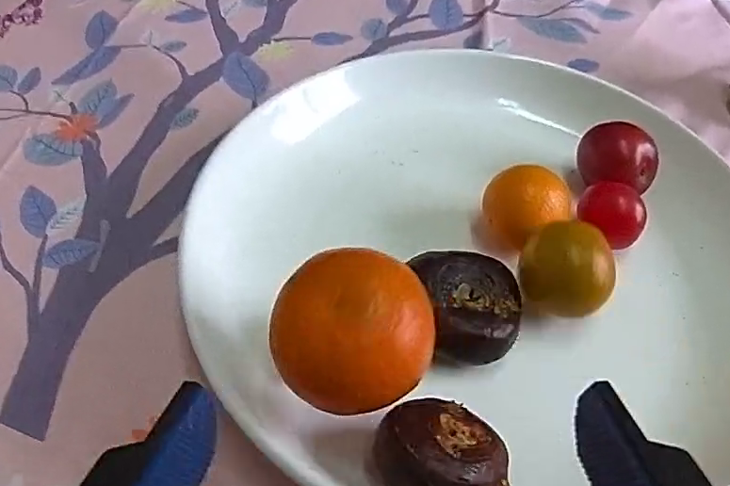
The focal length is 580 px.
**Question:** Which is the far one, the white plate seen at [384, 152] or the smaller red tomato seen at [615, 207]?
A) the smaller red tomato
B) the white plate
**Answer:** B

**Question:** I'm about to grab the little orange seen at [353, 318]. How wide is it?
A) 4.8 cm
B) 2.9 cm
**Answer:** A

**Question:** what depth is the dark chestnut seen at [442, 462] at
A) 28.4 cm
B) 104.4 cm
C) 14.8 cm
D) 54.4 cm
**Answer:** C

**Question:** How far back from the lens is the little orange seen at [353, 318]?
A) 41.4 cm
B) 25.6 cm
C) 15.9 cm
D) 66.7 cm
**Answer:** C

